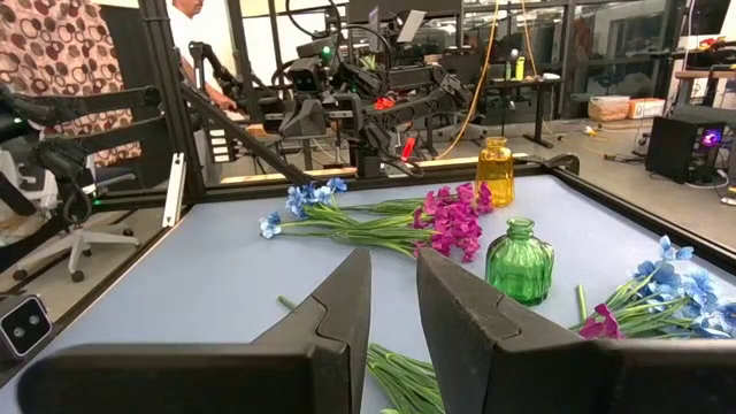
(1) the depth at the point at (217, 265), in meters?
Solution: 0.503 meters
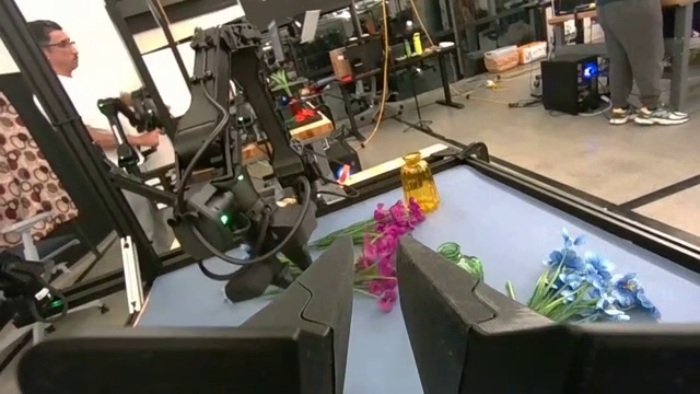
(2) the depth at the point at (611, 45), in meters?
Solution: 2.602 meters
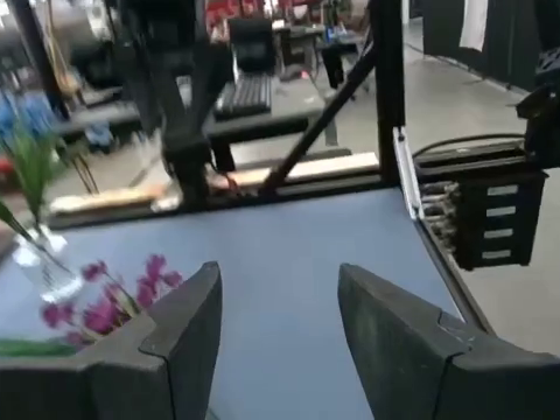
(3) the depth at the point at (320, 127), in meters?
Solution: 0.636 meters
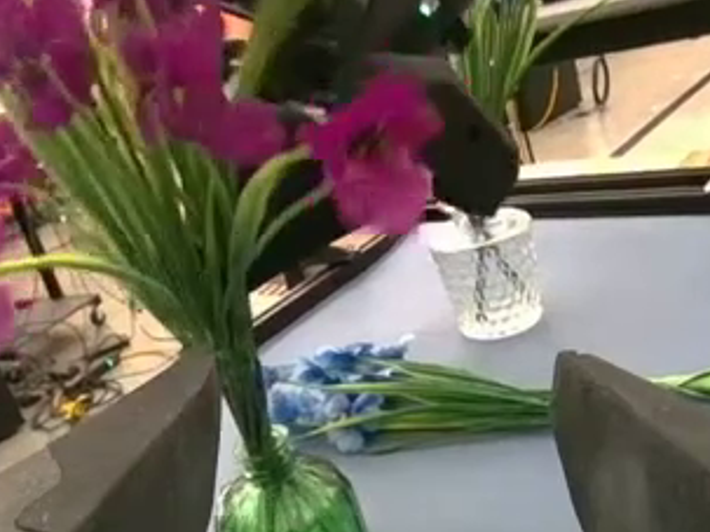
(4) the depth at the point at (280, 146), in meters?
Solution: 0.217 meters
